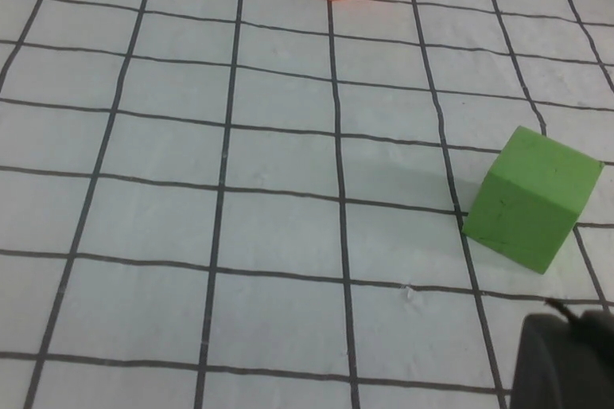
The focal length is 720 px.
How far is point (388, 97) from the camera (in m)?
0.336
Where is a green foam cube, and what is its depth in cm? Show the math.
Pixel: (530, 208)
Edge pixels: (503, 255), (559, 143)
Size in the image = √((559 - 503)² + (255 - 143)²) = 125 px
Physical size ≈ 4.6 cm
Distance = focal length · physical size / size in the image = 720 · 4.6 / 125 = 26.5 cm
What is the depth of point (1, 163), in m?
0.273
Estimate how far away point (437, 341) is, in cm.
24.1
